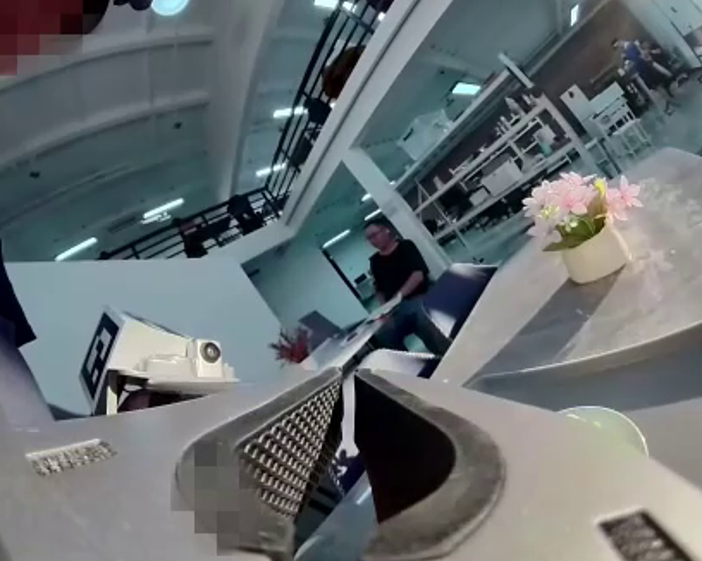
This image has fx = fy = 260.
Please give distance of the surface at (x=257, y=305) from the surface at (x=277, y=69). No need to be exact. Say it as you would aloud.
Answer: Three hundred forty-two centimetres.
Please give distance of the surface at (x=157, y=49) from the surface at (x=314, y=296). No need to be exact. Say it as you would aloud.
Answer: Four hundred forty-seven centimetres.
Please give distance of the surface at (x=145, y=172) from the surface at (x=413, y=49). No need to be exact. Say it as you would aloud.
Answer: Four hundred seventy-one centimetres.
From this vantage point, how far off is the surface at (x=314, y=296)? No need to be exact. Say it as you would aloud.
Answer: Four hundred fifty-one centimetres.
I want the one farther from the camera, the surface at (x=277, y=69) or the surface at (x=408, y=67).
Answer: The surface at (x=277, y=69).
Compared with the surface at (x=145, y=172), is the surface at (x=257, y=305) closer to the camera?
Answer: Yes.
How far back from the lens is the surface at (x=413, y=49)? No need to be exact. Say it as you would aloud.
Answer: One hundred eighty-eight centimetres.
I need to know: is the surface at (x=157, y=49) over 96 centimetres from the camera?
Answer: Yes.
